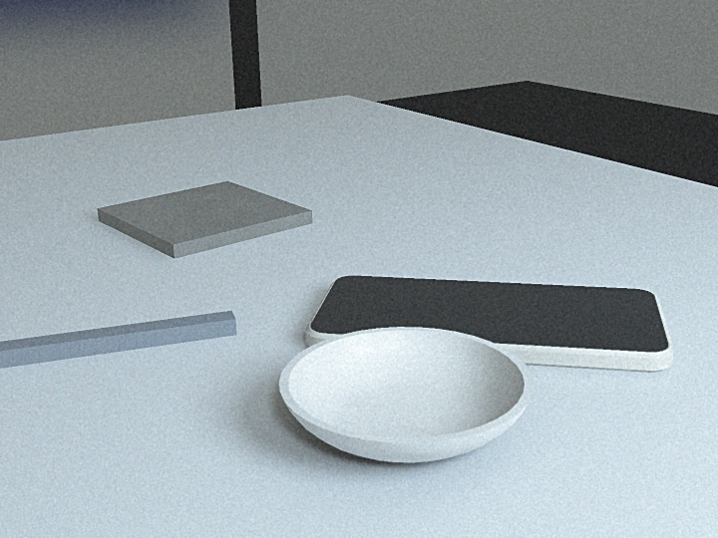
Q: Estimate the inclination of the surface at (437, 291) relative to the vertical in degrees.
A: 90
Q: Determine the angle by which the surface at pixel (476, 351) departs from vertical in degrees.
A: 26
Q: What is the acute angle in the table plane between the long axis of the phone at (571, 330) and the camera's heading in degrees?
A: 79
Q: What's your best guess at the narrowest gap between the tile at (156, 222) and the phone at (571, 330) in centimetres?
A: 9.2
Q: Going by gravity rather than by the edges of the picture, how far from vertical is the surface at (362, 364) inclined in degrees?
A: 46
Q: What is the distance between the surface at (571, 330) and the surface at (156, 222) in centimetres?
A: 24.5
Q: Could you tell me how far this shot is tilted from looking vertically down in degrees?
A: 70
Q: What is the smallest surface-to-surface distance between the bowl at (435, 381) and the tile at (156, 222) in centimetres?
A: 16.4
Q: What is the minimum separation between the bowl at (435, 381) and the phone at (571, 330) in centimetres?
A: 1.5
